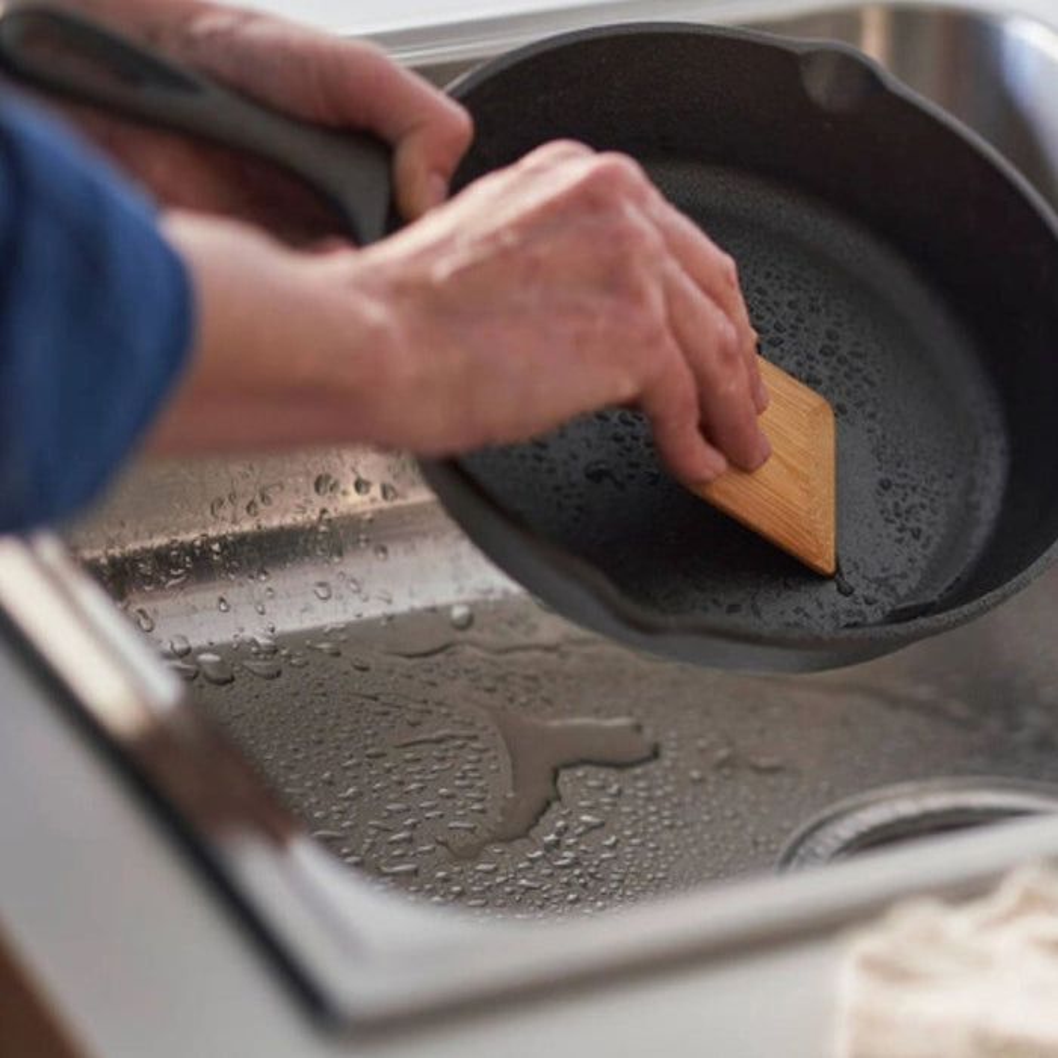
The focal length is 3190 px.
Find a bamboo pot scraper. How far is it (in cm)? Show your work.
Location: (788, 475)
Edge pixels: (788, 375), (788, 550)
Size in pixels = 550 - 375 = 175 px
Real size ≈ 4.8 cm
Depth = focal length × real size / size in pixels = 3190 × 4.8 / 175 = 87.5 cm
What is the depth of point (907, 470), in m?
0.933
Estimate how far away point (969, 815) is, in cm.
93.2
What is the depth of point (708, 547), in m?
0.878
